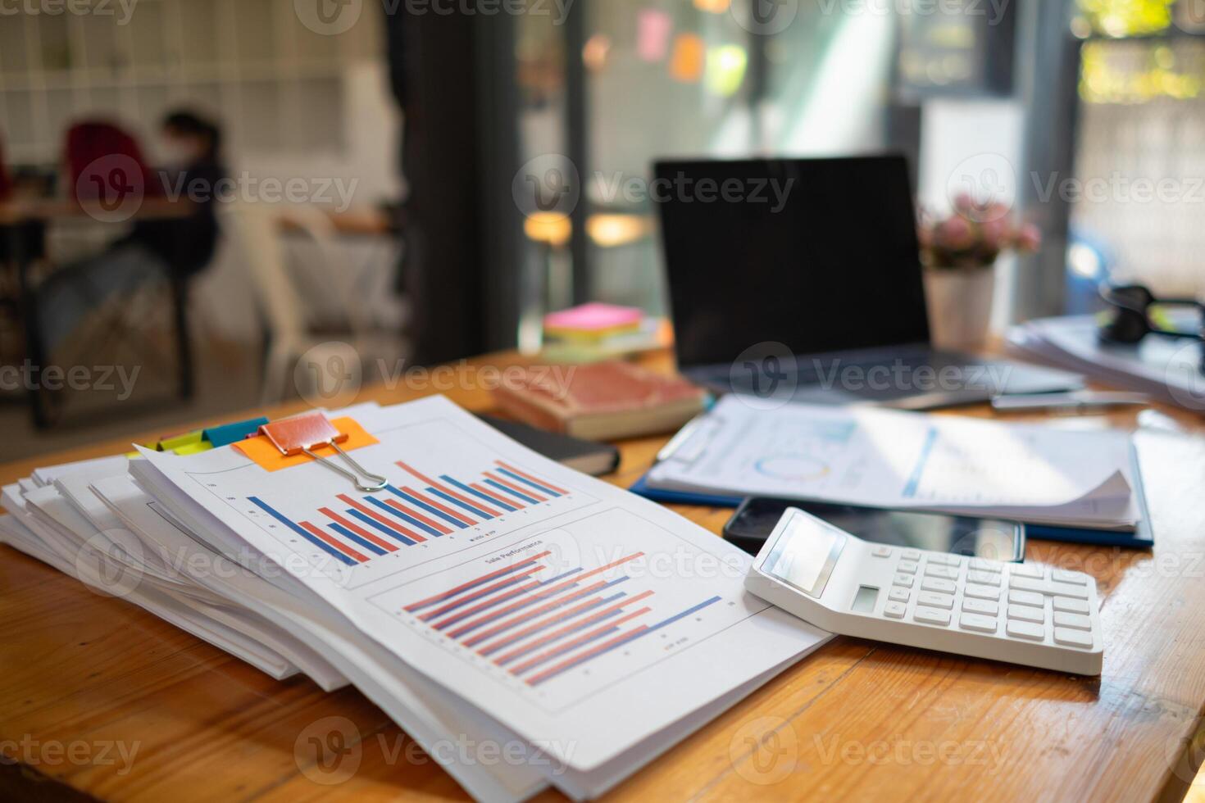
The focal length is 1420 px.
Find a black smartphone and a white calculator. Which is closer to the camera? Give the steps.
Black smartphone: at (886, 528), depth ≈ 63.7 cm
White calculator: at (930, 597), depth ≈ 56.3 cm
Compare the depths: 56.3 < 63.7
Closer to the camera: white calculator
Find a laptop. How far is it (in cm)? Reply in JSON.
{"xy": [813, 285], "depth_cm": 95.3}
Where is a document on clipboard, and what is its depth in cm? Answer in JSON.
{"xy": [907, 465], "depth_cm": 71.9}
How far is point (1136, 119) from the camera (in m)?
1.267
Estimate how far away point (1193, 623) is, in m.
0.577
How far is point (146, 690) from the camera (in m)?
0.532
